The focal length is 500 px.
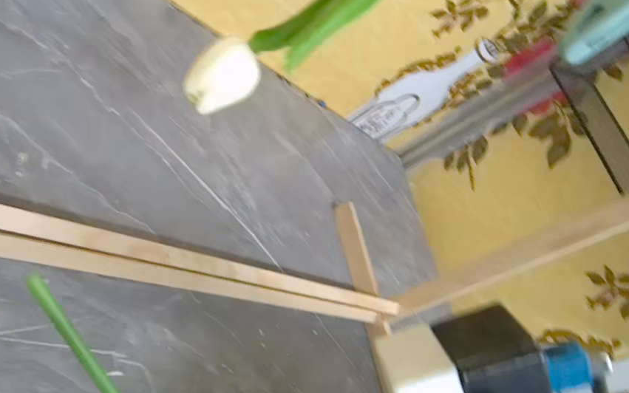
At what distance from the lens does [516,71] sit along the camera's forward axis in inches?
35.46

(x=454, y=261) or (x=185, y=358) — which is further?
(x=454, y=261)

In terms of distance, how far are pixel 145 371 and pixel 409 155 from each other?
74.3 cm

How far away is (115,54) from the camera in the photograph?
0.437 meters

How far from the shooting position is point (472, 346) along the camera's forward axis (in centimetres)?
15.5

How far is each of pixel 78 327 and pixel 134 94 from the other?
0.727 ft

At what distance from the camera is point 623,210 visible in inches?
18.65

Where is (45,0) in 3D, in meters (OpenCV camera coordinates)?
(-0.223, -0.152, 0.393)

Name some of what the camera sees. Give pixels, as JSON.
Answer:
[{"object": "green flower stem", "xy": [107, 386]}]

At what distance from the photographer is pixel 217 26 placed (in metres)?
0.642

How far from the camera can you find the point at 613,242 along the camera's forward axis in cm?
79.7

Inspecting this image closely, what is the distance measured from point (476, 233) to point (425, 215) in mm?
95

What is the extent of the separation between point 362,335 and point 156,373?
0.299 metres

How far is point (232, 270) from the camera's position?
1.192 ft

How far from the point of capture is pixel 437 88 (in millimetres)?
875

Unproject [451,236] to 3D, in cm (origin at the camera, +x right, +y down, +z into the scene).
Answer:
(22.5, 7.2, 92.7)

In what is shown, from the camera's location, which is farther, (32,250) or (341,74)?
(341,74)

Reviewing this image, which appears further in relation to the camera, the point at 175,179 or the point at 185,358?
the point at 175,179
